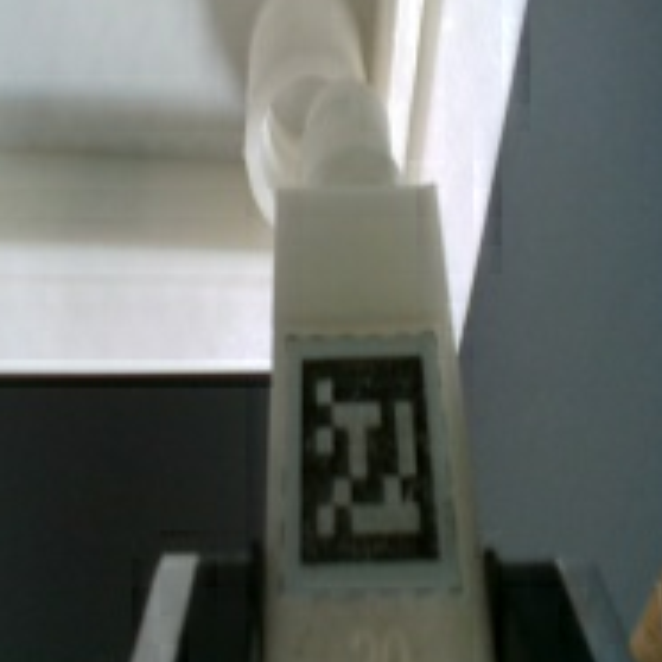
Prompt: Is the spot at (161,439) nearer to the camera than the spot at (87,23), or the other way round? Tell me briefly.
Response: The closer one is the spot at (87,23).

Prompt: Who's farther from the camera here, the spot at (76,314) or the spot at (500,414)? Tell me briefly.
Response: It would be the spot at (500,414).

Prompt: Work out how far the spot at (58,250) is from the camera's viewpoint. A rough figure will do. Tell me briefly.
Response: About 15 cm.

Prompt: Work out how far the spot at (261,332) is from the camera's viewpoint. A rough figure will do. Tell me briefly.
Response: Around 17 cm.

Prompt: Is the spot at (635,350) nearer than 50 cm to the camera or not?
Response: Yes

